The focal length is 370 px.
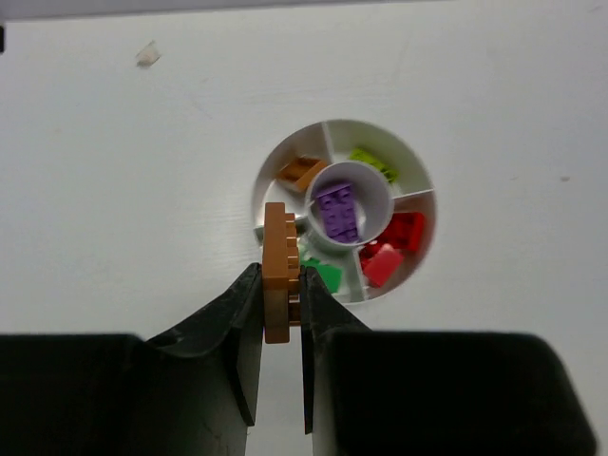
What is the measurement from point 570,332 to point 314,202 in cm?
30.1

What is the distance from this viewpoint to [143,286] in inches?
14.68

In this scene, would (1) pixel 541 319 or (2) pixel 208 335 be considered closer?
(2) pixel 208 335

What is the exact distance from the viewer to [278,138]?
1.297 ft

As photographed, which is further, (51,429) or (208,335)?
(208,335)

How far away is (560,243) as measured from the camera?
39.0cm

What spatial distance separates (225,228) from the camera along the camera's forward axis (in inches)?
15.04

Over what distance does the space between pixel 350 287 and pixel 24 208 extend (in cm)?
34.0

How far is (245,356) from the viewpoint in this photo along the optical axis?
0.087 m

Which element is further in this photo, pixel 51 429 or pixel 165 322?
pixel 165 322

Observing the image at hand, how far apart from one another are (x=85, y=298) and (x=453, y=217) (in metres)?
0.386

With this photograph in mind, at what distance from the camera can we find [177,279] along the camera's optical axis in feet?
1.229

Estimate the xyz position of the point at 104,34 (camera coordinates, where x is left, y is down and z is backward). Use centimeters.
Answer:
(21.1, -21.6, -40.4)

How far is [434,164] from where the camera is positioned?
39.6 centimetres

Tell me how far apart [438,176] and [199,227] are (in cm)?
25.6

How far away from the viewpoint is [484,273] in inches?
15.10

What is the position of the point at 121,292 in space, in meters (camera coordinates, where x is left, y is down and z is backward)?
(0.176, 0.061, -0.372)

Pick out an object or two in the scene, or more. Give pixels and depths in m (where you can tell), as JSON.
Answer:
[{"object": "purple brick", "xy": [339, 209], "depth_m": 0.320}, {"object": "green brick", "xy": [328, 276]}, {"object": "lime brick", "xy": [373, 163]}, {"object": "orange brick", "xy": [276, 255], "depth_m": 0.141}]
